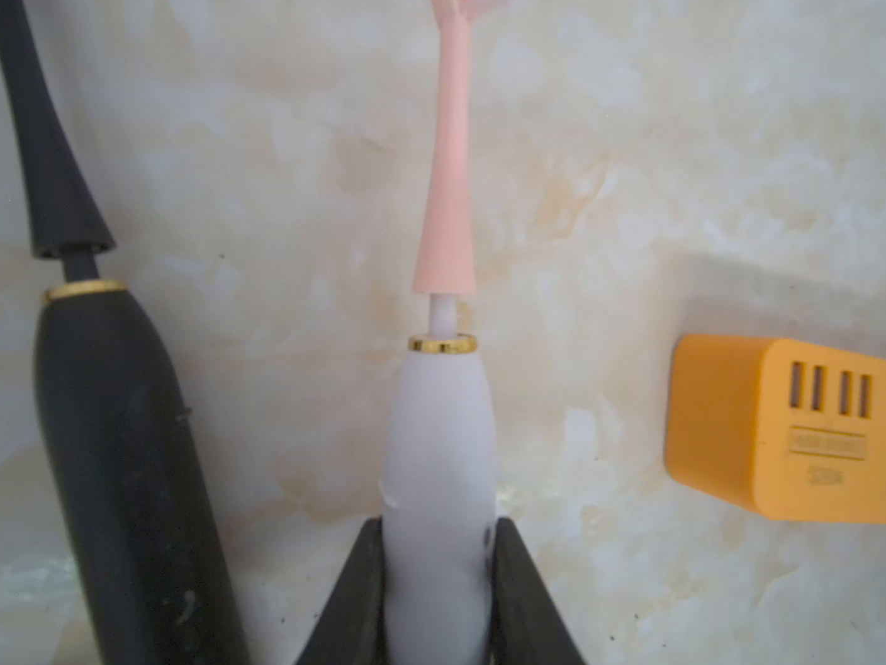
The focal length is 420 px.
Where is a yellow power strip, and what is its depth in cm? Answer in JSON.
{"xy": [818, 434], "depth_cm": 12.6}
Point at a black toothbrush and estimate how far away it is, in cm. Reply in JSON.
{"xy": [113, 410], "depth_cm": 8.1}
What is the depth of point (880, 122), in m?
0.194
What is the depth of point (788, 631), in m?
0.160
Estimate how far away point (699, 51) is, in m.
0.161
